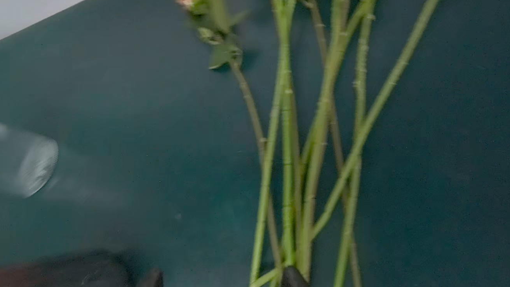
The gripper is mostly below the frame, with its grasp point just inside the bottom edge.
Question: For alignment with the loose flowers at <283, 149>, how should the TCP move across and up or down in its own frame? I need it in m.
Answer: 0.065 m to the right and 0.043 m down

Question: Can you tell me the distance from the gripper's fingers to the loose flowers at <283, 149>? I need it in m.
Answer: 0.180 m

